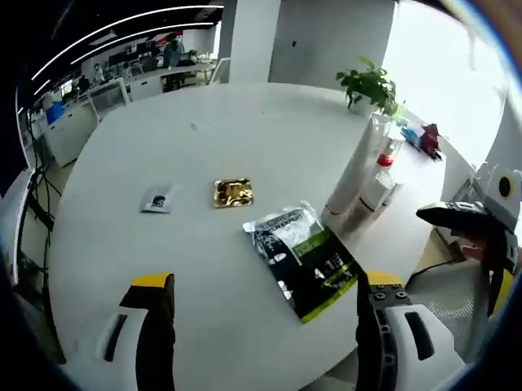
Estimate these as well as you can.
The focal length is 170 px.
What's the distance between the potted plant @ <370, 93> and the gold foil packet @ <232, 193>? ~89.2 centimetres.
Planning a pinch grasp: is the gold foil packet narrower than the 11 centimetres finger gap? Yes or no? Yes.
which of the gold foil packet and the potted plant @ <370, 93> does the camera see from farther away The potted plant.
